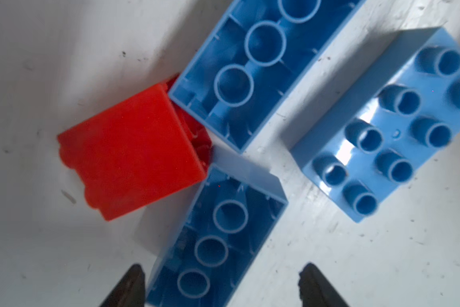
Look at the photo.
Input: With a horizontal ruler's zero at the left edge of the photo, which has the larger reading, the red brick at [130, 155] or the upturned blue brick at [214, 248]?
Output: The upturned blue brick.
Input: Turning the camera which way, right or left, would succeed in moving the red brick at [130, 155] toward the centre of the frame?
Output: Left.
